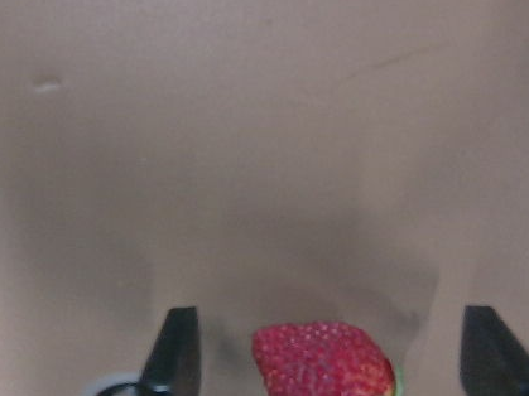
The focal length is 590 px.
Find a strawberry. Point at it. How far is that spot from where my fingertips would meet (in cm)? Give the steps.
Where the fingertips would meet: at (330, 338), depth ~ 15.9 cm
Strawberry: at (332, 384), depth ~ 13.7 cm
Forward = object depth - fingertip depth = 13.7 - 15.9 = -2.2 cm
Right of the fingertips ~ -0.1 cm
Down from the fingertips ~ 0.5 cm
Distance = sqrt(forward**2 + right**2 + down**2) = sqrt((-2.2)**2 + (-0.1)**2 + 0.5**2) = 2.3 cm
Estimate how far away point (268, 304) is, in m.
0.16
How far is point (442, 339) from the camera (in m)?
0.16
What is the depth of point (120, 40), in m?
0.13
